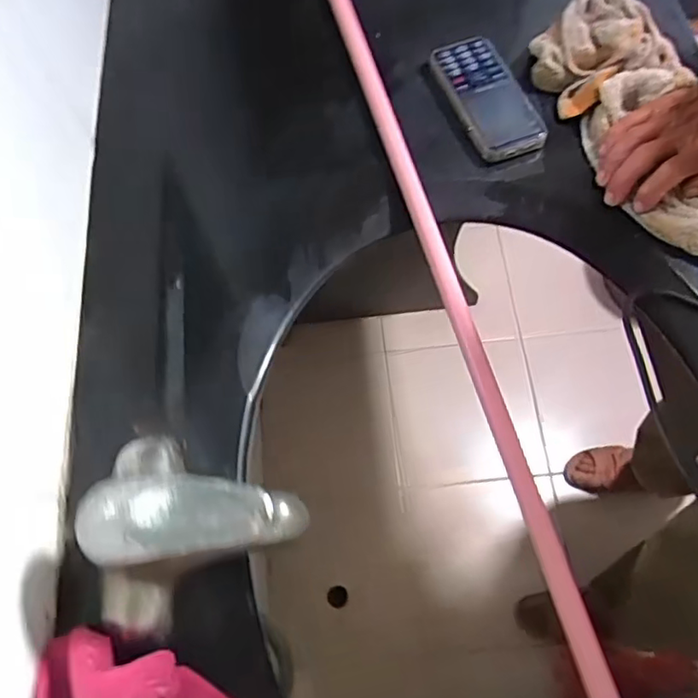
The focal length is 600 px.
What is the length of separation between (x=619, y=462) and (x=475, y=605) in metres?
0.38

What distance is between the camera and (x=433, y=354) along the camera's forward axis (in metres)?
1.31

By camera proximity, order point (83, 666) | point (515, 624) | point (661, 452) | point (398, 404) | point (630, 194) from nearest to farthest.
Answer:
point (83, 666)
point (630, 194)
point (661, 452)
point (515, 624)
point (398, 404)

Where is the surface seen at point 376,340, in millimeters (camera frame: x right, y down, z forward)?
(61, -18, 1321)

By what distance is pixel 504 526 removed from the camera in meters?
1.17

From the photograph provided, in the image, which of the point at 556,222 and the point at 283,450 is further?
the point at 283,450

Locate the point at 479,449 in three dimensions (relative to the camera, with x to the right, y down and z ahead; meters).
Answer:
(0.264, 0.204, 1.217)

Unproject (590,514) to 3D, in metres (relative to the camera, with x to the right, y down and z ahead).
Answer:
(0.441, 0.302, 1.092)

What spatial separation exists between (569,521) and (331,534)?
440 mm

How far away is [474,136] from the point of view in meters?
0.52

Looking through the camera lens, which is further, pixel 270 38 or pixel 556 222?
pixel 270 38

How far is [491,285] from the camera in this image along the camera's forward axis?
1308 millimetres

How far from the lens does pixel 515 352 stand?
51.98 inches

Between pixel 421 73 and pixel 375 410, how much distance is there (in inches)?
31.17

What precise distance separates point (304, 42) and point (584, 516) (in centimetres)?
91.2

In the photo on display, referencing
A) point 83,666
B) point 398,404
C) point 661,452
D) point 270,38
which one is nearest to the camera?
point 83,666

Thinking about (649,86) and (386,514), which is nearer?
(649,86)

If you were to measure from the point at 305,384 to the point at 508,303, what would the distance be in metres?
0.48

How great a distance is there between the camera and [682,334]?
462mm

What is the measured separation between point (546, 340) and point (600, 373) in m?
0.14

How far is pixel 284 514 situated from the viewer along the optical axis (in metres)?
0.35

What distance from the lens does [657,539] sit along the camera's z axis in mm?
773

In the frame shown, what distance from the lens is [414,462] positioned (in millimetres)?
1214
